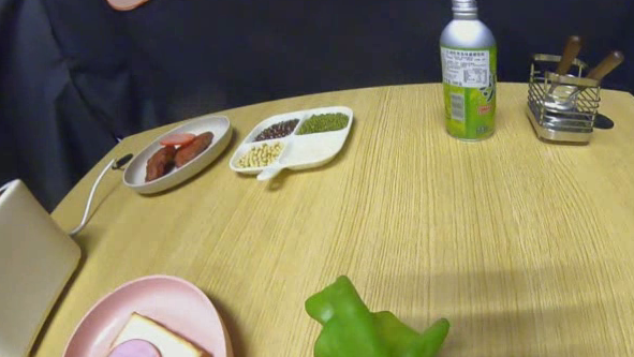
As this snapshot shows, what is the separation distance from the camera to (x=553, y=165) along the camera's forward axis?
31.0cm

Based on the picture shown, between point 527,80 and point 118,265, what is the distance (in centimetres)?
74.2

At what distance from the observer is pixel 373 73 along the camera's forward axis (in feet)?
2.224

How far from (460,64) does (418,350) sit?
1.009 ft

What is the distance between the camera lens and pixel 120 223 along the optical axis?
47.3 centimetres

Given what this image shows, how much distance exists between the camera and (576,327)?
0.550 feet

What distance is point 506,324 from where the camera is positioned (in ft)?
0.624

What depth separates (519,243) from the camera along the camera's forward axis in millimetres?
246

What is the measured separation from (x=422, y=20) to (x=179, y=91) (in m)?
0.660

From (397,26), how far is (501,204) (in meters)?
0.470

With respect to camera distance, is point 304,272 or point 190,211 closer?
point 304,272

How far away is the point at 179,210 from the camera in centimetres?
44.3

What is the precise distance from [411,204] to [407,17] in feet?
1.497

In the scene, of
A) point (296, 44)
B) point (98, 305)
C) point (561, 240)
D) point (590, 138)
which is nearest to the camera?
point (561, 240)

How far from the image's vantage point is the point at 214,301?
0.289 m

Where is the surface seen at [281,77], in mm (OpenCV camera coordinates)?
(-86, -261, 762)

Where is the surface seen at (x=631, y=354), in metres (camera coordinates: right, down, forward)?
(0.204, 0.122, 0.132)

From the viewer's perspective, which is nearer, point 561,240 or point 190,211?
point 561,240

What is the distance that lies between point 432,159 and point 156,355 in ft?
1.128

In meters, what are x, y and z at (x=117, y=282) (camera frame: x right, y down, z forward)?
(-0.248, 0.125, 0.360)

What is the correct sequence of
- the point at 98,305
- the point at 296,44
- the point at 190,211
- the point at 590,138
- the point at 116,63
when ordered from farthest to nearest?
the point at 116,63
the point at 296,44
the point at 190,211
the point at 590,138
the point at 98,305

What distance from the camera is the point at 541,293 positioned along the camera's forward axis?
201mm

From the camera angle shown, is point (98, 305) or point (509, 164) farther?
point (509, 164)
